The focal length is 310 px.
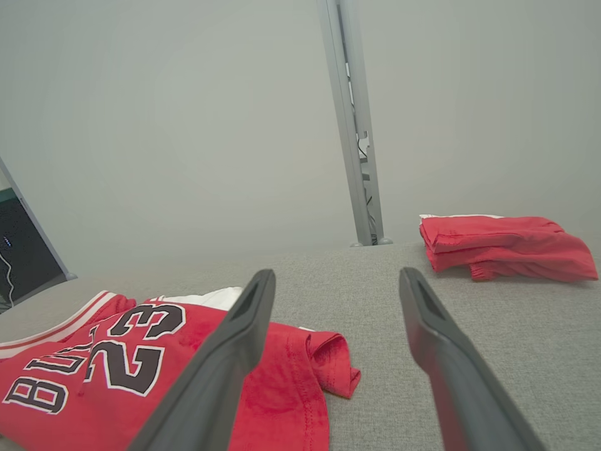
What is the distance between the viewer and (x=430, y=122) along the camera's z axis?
0.64 meters

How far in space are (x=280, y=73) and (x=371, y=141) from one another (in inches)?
9.37

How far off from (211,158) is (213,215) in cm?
15.0

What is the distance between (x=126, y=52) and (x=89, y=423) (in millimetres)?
773

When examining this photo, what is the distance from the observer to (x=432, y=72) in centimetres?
60.7

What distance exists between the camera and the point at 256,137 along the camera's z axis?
2.434 feet

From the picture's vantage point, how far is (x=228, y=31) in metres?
0.67

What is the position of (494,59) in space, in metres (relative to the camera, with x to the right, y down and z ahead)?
(0.368, -0.317, 0.568)

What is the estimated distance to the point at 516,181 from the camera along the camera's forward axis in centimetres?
63.4

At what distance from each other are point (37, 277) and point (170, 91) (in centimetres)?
168.5

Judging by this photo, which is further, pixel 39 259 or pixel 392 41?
pixel 39 259

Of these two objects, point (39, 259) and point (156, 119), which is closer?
point (156, 119)

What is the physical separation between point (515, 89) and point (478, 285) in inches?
19.21

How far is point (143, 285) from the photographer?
50.3 centimetres

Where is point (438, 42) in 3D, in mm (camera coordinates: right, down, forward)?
(262, -350, 585)

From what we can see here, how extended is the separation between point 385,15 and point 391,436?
2.238 ft

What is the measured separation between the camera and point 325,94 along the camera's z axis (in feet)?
2.20

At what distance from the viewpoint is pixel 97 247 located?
1000mm

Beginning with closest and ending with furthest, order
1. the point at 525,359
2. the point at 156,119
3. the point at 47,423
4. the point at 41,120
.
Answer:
the point at 525,359, the point at 47,423, the point at 156,119, the point at 41,120

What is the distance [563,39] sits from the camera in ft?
1.72

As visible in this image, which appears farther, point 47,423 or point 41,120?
point 41,120

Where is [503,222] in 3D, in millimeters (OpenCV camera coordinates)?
(253, -5, 363)

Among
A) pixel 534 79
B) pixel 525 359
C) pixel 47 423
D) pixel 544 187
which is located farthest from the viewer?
pixel 544 187
